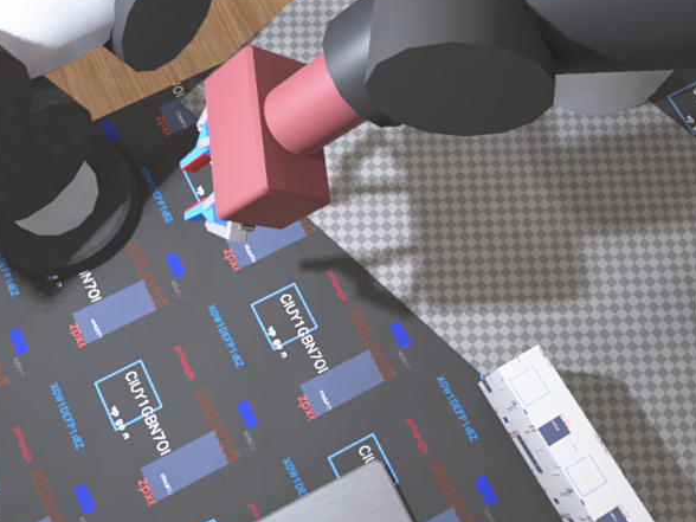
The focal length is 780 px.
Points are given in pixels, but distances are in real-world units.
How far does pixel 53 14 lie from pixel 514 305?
0.450 metres

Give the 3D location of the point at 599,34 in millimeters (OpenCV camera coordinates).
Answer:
(109, -98, 339)

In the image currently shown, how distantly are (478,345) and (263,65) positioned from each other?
0.342 meters

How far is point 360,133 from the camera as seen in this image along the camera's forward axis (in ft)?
2.510

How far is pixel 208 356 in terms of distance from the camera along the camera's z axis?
703 millimetres

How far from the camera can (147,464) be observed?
67.7 cm

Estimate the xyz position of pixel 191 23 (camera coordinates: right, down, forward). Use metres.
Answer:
(-0.132, -0.200, 0.658)

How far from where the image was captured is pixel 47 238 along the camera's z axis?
69.6 cm

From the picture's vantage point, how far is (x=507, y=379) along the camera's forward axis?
608 millimetres

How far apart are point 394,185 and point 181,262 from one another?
8.43 inches

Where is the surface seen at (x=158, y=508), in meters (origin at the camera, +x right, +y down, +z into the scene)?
(-0.162, 0.211, 0.667)

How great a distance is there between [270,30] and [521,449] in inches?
18.68

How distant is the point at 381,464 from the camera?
2.192 ft

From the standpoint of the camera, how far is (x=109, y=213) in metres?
0.703

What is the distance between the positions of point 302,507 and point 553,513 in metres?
0.216

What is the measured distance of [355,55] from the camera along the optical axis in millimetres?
400

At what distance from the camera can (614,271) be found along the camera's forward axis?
0.729m
